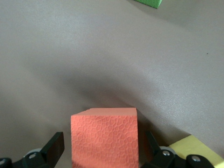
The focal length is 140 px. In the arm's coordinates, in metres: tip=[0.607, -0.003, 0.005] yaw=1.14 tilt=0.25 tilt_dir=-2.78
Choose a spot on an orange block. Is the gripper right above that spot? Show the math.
Orange block: pixel (104, 138)
Spot straight below the gripper: (103, 133)
Gap right in the picture ~ 0.012 m
Gap up in the picture ~ 0.011 m (measured parallel to the ground, though from here the point appears below the landing spot)
Picture right, in the arm's axes = (cos(yaw), sin(yaw)) = (cos(1.14), sin(1.14)) = (0.418, 0.909)
Picture up, in the arm's axes = (-sin(yaw), cos(yaw)) = (-0.909, 0.418)
Move = gap right * picture right + gap up * picture up = 0.012 * (0.418, 0.909) + 0.011 * (-0.909, 0.418) = (-0.005, 0.016) m
Target = tip + move = (0.607, -0.003) + (-0.005, 0.016) = (0.602, 0.013) m
Distance to move = sqrt((-0.005)**2 + 0.016**2) = 0.017 m
Lined up (within 0.02 m)? 0.017 < 0.02, so yes
